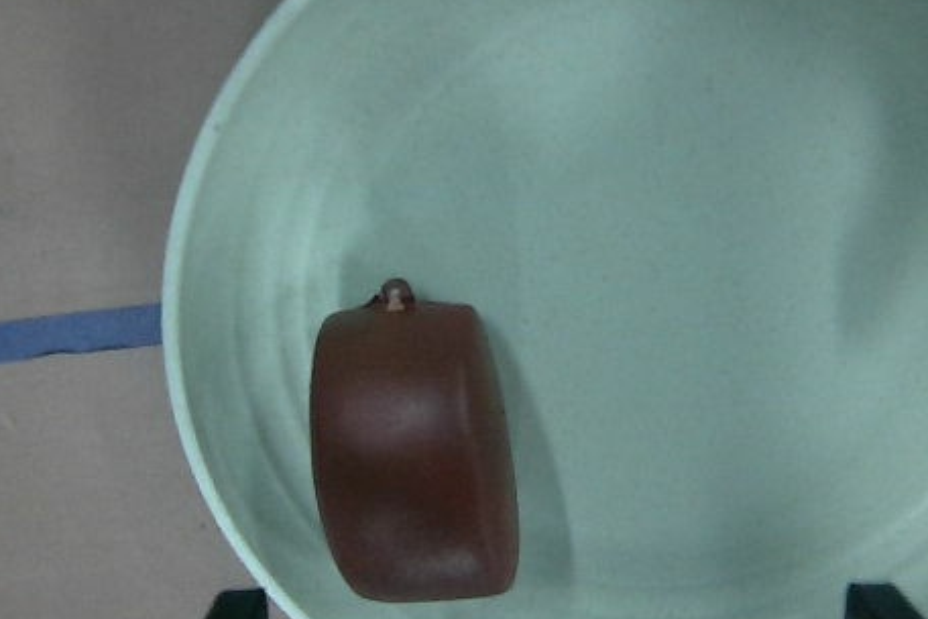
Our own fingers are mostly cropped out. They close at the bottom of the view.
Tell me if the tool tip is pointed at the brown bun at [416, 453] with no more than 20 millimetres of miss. no
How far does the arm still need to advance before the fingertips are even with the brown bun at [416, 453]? ~0.5 inches
